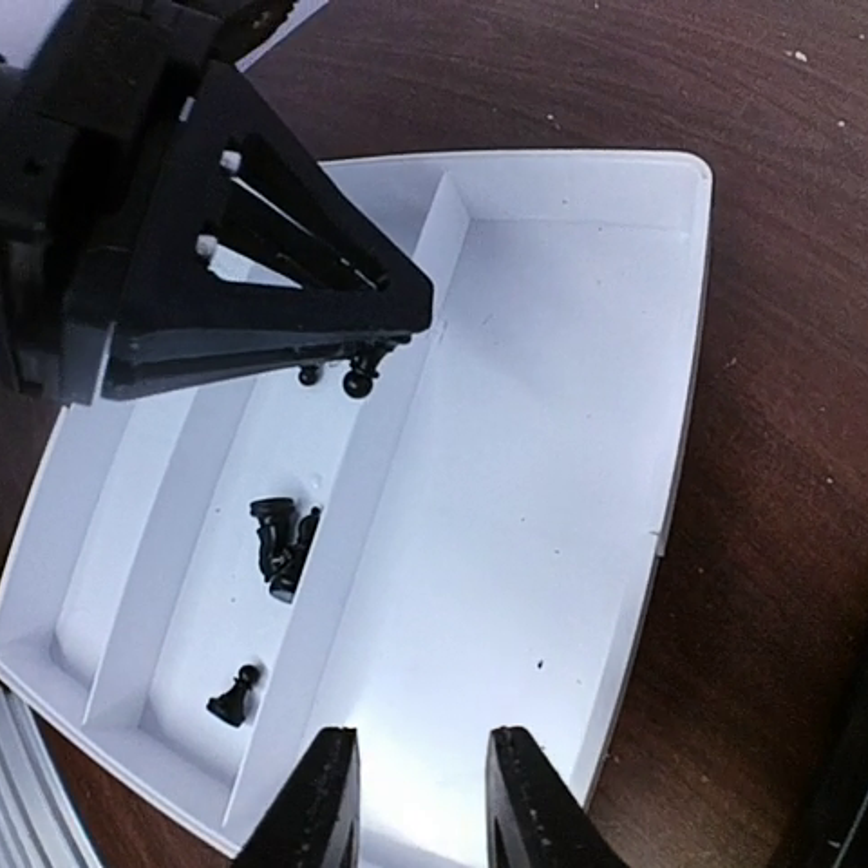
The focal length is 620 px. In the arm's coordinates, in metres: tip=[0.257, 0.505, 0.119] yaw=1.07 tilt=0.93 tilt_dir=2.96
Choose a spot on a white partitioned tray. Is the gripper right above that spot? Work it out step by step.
White partitioned tray: at (494, 492)
Going straight down, the gripper lands at: (548, 729)
Offset right in the picture ≈ -0.012 m
Offset up in the picture ≈ 0.081 m
Picture right, in the arm's axes = (cos(yaw), sin(yaw)) = (cos(1.07), sin(1.07)) = (0.480, 0.877)
Picture up, in the arm's axes = (-sin(yaw), cos(yaw)) = (-0.877, 0.480)
Move = offset right * picture right + offset up * picture up = -0.012 * (0.480, 0.877) + 0.081 * (-0.877, 0.480) = (-0.077, 0.028) m
Target = tip + move = (0.257, 0.505) + (-0.077, 0.028) = (0.180, 0.533) m
Length of the move = sqrt((-0.077)^2 + 0.028^2) = 0.082 m
Lined up (within 0.02 m)? 0.082 >= 0.02, so no
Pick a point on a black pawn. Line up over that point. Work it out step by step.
Black pawn: at (228, 706)
Going straight down, the gripper lands at: (548, 729)
Offset right in the picture ≈ -0.114 m
Offset up in the picture ≈ 0.007 m
Picture right, in the arm's axes = (cos(yaw), sin(yaw)) = (cos(1.07), sin(1.07)) = (0.480, 0.877)
Picture up, in the arm's axes = (-sin(yaw), cos(yaw)) = (-0.877, 0.480)
Move = offset right * picture right + offset up * picture up = -0.114 * (0.480, 0.877) + 0.007 * (-0.877, 0.480) = (-0.061, -0.097) m
Target = tip + move = (0.257, 0.505) + (-0.061, -0.097) = (0.196, 0.408) m
Length of the move = sqrt((-0.061)^2 + (-0.097)^2) = 0.115 m
Already lined up (within 0.02 m)? 0.115 >= 0.02, so no
